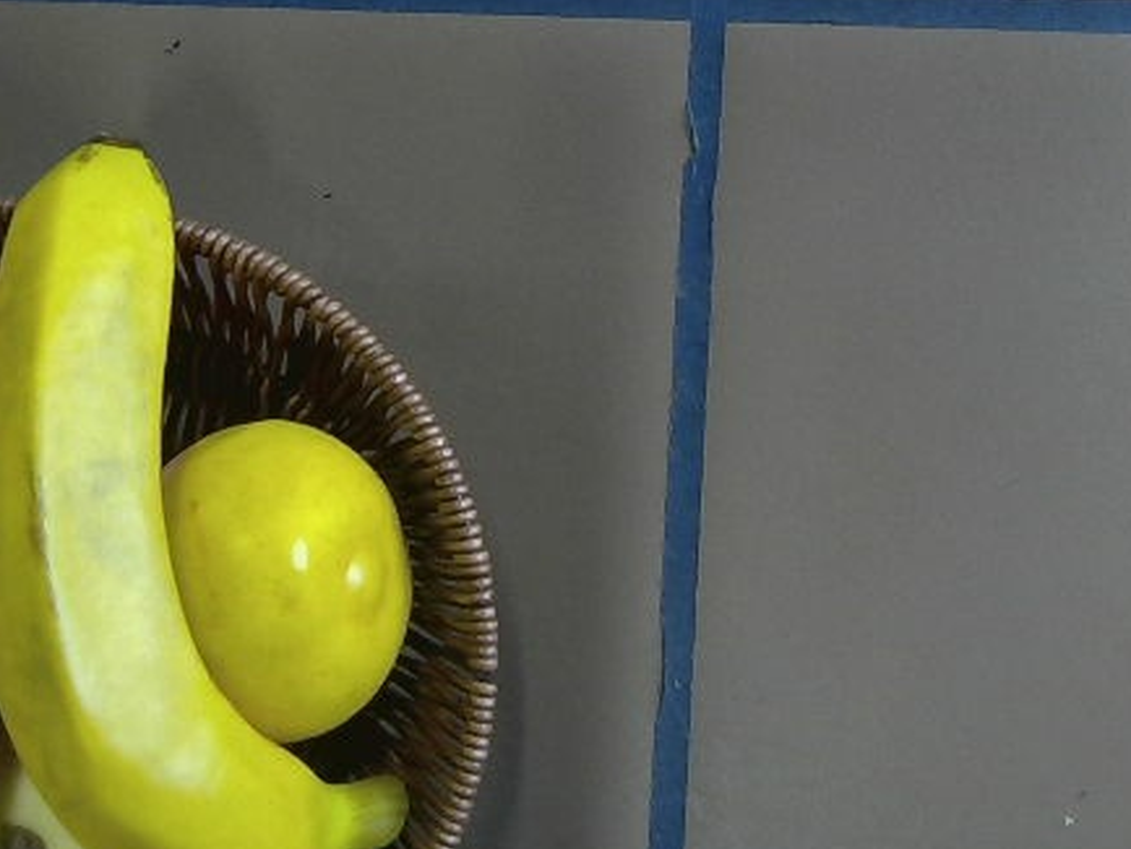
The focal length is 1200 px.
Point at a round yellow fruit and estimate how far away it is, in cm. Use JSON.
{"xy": [290, 576], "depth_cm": 27.6}
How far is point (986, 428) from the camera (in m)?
0.344
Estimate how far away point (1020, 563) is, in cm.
34.3
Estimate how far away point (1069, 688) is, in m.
0.341
